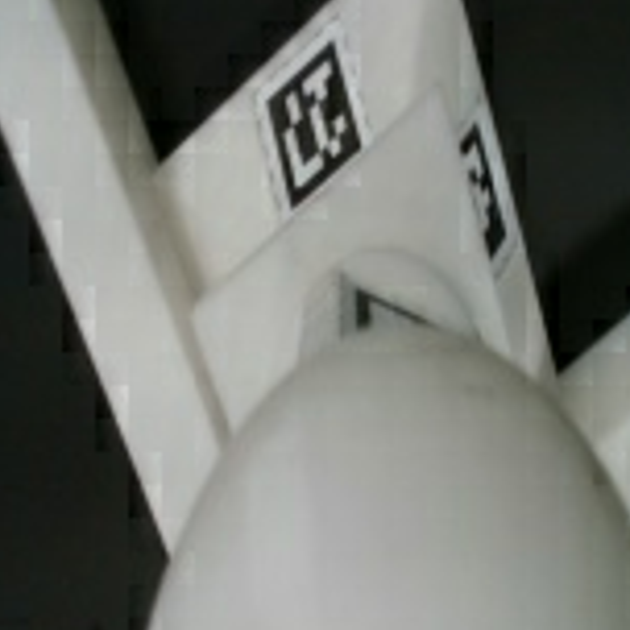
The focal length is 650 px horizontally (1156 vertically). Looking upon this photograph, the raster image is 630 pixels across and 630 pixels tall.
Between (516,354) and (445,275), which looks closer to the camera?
(445,275)

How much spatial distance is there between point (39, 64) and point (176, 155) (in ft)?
0.120

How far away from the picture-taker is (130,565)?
0.696ft

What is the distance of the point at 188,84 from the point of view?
0.188 m

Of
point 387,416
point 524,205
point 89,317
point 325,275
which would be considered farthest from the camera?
point 524,205

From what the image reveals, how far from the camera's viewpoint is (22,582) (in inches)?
8.43

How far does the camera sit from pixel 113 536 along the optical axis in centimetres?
21.1

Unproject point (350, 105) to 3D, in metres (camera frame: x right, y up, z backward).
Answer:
(0.009, 0.031, -0.171)

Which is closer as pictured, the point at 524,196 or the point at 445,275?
the point at 445,275

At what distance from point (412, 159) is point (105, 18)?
10.0cm

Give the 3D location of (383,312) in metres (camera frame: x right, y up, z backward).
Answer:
(0.012, 0.000, -0.111)

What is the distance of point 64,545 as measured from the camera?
0.695ft

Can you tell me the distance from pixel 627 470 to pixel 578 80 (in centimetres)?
6.3

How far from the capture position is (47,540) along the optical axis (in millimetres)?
212

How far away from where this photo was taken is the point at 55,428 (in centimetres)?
20.6

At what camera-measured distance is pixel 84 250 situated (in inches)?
6.57

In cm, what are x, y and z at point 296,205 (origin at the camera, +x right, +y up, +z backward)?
(-0.5, 1.6, -17.2)

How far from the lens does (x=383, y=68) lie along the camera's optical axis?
6.72 inches

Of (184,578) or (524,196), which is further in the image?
(524,196)

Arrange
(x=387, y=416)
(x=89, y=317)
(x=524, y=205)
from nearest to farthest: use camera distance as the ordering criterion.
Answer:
1. (x=387, y=416)
2. (x=89, y=317)
3. (x=524, y=205)

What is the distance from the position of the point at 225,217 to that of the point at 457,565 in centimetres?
13.5

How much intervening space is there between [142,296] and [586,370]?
12.6 centimetres
